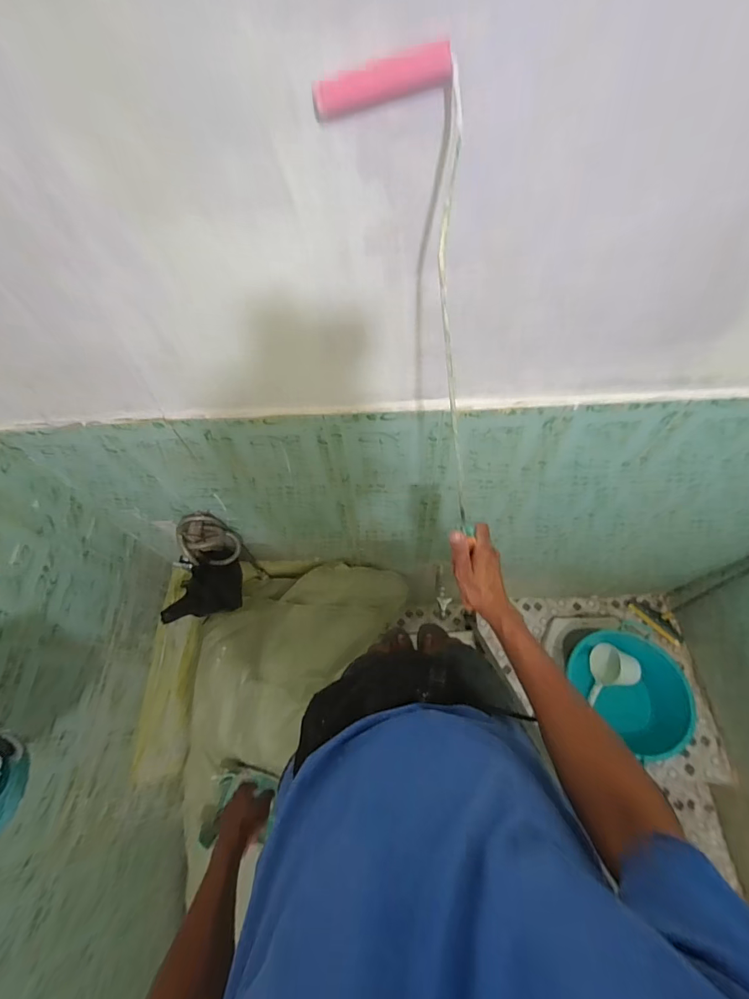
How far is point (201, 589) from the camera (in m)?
1.077
